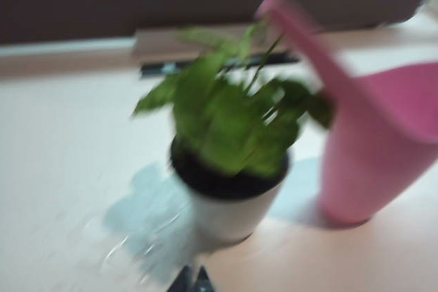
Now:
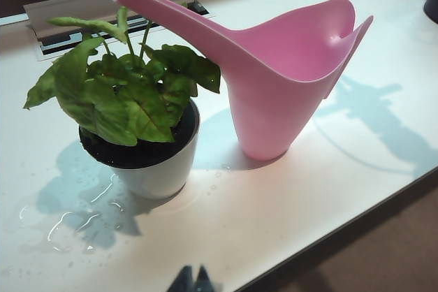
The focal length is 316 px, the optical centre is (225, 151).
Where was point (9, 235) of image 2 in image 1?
[70, 246]
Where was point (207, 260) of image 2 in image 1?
out of view
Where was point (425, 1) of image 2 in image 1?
out of view
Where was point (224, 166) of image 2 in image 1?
[299, 221]
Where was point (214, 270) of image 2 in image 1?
out of view
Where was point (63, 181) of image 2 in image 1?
[133, 202]
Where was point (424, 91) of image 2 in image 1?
out of view
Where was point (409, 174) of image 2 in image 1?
out of view
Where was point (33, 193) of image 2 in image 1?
[102, 208]
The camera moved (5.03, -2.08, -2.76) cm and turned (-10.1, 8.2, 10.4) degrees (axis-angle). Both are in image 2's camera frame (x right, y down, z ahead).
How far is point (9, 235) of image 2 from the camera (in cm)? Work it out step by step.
Match in image 1: (70, 246)
Lens distortion: small
Corrected for the turn = (70, 246) rotated by (10.1, -8.2, -10.4) degrees = (34, 224)
Disparity in x = 34 - 9 = 25 px
Pixels from centre = 34 - 225 = -191 px
Depth = (focal length * move right - pixels from centre * move ahead) / disparity = (316 * 5.03 - (-191) * (-2.76)) / 25 = (1589.48 - 527.16) / 25 = 1062.32 / 25 = 42.5 cm
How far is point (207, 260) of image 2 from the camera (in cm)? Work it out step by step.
Match in image 1: out of view, so can't triangulate
Estimated depth ≈ 41.7 cm
